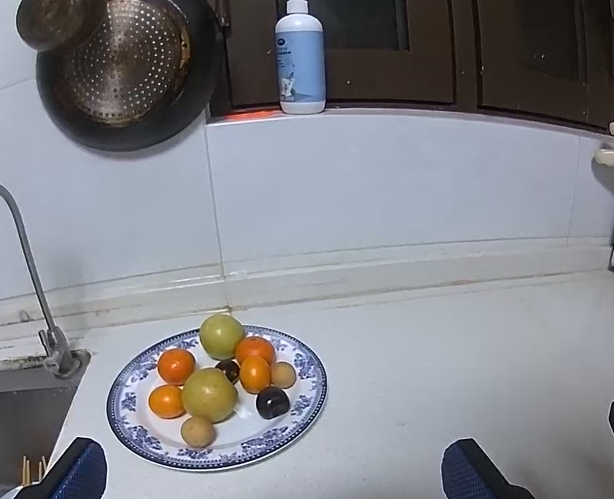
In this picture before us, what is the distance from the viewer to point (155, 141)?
46.3 cm

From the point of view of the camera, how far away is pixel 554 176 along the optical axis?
0.589 meters

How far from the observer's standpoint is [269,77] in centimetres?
53.7

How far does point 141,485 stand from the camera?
0.902 feet

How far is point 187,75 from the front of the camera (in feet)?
1.373

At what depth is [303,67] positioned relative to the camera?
19.05 inches

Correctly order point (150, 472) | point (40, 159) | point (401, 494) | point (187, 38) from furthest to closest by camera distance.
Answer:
point (40, 159)
point (187, 38)
point (150, 472)
point (401, 494)

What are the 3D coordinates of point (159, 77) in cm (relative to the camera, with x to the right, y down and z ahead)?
(-15.5, -19.6, 41.1)

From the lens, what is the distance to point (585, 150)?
0.582m

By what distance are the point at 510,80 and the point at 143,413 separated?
705 mm

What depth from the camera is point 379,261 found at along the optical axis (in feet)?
1.882

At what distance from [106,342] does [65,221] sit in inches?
6.73

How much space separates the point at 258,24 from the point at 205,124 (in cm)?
17.0

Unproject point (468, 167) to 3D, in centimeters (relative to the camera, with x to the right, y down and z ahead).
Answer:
(23.1, -12.5, 56.0)

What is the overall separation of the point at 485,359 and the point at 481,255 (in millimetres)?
215

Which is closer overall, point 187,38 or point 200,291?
point 187,38

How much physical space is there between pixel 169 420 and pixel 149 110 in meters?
0.331

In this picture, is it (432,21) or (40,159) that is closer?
(40,159)

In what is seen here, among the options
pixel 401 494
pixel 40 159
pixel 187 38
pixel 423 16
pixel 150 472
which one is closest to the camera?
pixel 401 494

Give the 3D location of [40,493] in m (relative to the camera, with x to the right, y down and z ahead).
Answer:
(-0.059, 0.051, 0.065)

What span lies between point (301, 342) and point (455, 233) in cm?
29.1

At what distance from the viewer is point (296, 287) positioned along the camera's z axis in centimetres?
56.0

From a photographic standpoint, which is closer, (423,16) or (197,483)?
(197,483)
